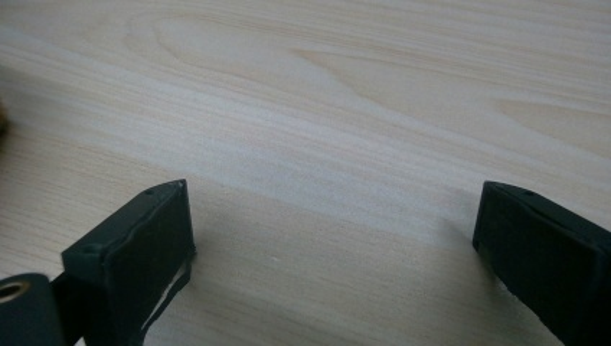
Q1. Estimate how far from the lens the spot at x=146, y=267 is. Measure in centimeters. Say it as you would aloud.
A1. Seven centimetres

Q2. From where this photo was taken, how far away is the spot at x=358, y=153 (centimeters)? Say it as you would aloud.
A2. Twelve centimetres

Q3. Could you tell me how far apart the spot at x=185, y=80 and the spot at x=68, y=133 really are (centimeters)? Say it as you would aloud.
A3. Five centimetres

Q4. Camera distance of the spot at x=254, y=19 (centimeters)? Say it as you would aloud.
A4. Fifteen centimetres

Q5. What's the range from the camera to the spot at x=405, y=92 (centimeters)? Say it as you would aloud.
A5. Thirteen centimetres

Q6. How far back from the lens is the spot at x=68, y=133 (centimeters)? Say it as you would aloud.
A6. Twelve centimetres

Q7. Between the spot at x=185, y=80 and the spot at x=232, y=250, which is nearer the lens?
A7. The spot at x=232, y=250

